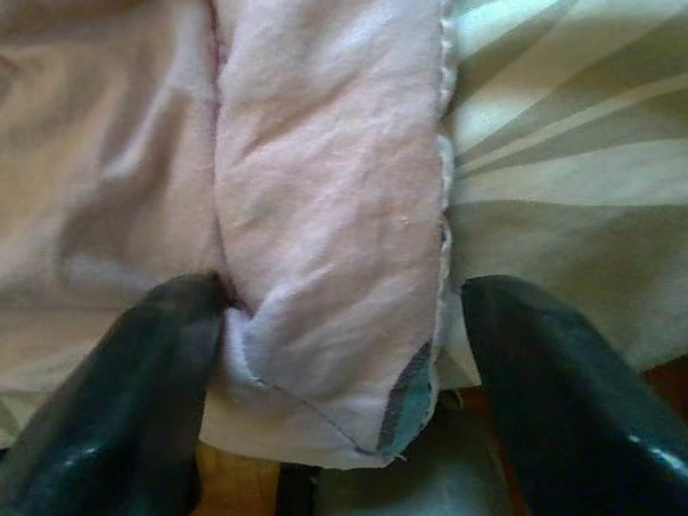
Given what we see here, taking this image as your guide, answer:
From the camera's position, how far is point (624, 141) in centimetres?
9.4

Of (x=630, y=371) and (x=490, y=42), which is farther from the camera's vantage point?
(x=490, y=42)

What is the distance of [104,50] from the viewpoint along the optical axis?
0.087 meters

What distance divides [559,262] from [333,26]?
70 millimetres

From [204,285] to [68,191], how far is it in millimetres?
35

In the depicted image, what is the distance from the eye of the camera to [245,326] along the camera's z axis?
0.095 metres

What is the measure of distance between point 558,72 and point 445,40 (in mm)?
25

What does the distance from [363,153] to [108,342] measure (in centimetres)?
5.5

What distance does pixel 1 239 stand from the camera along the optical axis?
0.093 metres

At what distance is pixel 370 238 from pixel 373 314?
1.7 centimetres

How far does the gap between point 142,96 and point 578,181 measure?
0.092 m

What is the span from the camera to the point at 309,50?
81 mm

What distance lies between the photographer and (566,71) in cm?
9.0

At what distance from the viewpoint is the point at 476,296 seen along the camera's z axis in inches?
3.61

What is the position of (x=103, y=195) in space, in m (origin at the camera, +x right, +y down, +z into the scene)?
(-0.050, -0.013, 0.092)

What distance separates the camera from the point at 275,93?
8.4 centimetres

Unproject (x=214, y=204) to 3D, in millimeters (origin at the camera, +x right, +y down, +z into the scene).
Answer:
(-27, -11, 95)

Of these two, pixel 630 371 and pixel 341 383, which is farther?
pixel 341 383

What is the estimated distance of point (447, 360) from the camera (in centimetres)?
11.5

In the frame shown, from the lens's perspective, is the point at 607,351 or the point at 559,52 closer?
the point at 607,351

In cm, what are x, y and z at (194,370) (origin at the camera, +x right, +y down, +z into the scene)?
(-2.7, 2.0, 8.0)
